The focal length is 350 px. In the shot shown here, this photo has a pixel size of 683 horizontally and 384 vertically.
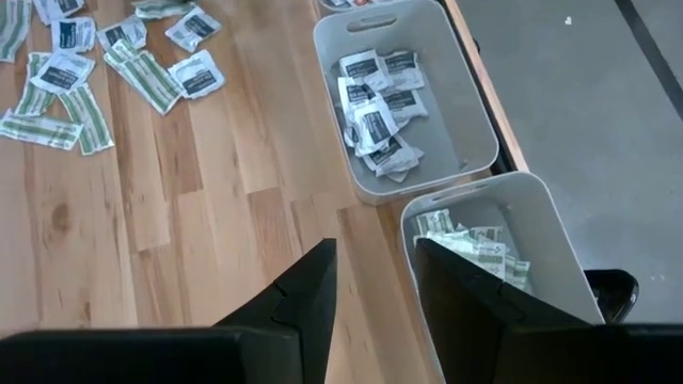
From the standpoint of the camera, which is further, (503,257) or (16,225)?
(16,225)

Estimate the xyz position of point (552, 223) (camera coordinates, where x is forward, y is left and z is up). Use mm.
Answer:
(308, -182, -29)

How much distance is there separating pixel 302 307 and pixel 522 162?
0.389m

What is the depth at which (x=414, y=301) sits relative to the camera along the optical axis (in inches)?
14.07

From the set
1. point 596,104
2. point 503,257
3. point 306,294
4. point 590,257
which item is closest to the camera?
point 306,294

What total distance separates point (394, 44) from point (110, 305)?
1.372 ft

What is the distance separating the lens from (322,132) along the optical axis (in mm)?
402

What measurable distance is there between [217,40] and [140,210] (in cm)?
22.6

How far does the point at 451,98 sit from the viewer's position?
0.378 meters

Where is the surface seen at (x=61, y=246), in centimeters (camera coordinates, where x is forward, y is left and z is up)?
(36.0, 30.1, -5.9)

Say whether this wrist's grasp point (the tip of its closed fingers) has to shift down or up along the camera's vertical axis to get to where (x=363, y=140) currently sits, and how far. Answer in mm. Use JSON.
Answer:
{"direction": "up", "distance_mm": 73}

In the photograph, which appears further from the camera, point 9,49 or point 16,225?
point 9,49

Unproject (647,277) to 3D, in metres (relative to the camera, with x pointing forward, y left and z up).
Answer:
(1.198, -1.044, -0.304)

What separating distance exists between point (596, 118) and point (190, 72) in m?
1.496

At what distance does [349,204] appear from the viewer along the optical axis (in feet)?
1.253

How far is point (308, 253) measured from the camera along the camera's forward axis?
0.094 metres

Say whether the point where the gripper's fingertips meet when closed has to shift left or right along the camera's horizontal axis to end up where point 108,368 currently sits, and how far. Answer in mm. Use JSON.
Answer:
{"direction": "left", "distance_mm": 36}

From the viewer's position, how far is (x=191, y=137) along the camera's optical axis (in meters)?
0.396

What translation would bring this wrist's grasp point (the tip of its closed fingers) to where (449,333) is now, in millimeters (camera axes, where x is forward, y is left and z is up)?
(-30, -13, -14)

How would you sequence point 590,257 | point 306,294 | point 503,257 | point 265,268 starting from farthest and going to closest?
1. point 590,257
2. point 265,268
3. point 503,257
4. point 306,294

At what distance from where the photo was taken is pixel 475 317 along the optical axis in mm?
67

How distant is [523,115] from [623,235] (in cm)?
55.8

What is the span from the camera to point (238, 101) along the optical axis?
16.10 inches

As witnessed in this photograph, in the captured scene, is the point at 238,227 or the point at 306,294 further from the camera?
the point at 238,227

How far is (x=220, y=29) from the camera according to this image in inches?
17.06

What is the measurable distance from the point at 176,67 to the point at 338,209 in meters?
0.261

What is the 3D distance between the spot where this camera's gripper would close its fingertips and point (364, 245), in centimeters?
26.5
